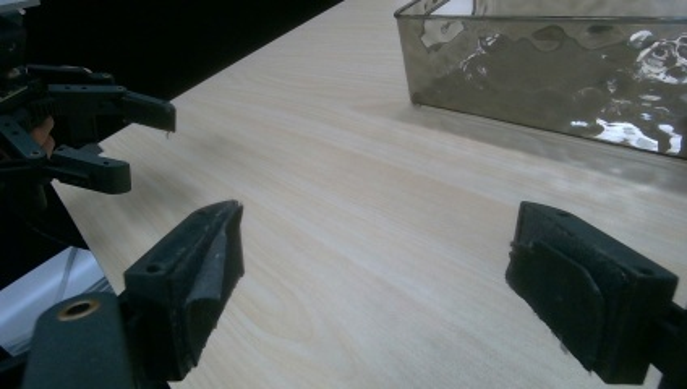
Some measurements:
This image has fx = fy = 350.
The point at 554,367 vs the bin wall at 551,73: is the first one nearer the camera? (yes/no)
yes

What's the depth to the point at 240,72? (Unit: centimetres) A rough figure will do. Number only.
50

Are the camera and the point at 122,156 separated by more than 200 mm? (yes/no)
yes

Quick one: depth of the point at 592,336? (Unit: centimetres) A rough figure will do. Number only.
7

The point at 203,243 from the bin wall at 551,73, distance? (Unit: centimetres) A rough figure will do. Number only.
22

